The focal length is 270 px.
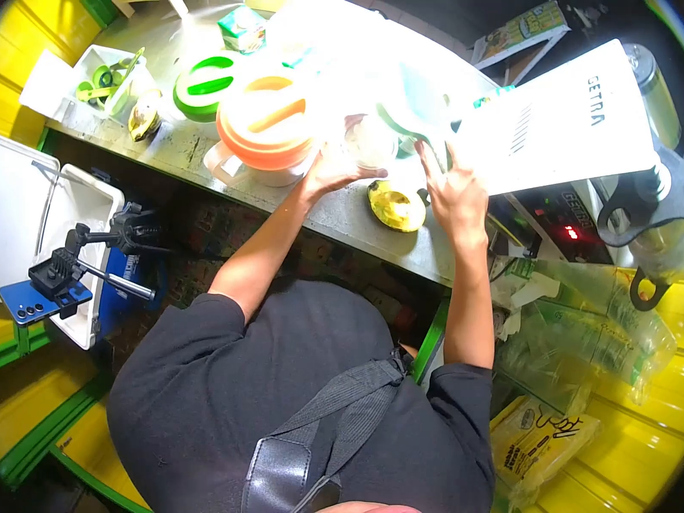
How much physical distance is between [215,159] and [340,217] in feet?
0.919

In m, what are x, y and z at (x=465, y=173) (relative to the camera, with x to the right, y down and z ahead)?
(0.146, -0.096, 0.275)

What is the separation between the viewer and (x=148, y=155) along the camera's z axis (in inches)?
16.48

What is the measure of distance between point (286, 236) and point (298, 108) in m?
0.194

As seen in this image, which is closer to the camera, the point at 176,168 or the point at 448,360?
the point at 448,360

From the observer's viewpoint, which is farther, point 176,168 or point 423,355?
point 423,355

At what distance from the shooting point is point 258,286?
393 millimetres

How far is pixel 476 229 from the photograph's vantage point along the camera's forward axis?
0.297 m

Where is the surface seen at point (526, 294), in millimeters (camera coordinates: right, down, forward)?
(382, 81, 446)

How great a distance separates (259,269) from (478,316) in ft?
1.066

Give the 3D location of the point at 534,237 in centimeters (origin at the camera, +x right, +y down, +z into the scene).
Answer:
(37.0, -3.3, 40.7)

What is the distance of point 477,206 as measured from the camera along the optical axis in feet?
0.956

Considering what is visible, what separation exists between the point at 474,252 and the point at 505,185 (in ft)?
0.353

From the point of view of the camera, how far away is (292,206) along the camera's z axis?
0.391 meters

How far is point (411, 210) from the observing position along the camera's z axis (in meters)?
0.501

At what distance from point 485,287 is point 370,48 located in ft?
1.747

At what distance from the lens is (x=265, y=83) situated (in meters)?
0.261

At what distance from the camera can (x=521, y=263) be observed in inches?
20.17

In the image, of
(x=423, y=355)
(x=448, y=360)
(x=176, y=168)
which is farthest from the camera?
(x=423, y=355)

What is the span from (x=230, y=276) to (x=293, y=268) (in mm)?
1050

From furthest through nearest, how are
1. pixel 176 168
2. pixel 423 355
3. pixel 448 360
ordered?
1. pixel 423 355
2. pixel 176 168
3. pixel 448 360

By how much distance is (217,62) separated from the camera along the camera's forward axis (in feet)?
1.008
